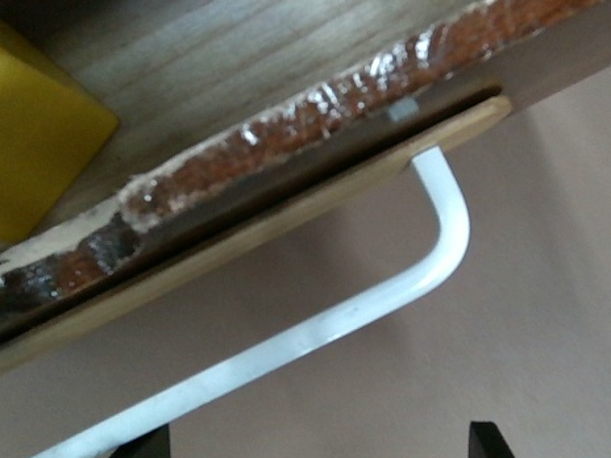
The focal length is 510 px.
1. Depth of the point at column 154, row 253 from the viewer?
115 mm
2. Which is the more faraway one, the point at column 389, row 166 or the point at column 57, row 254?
the point at column 389, row 166
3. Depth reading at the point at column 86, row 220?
102 mm
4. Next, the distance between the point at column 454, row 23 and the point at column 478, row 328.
204 mm
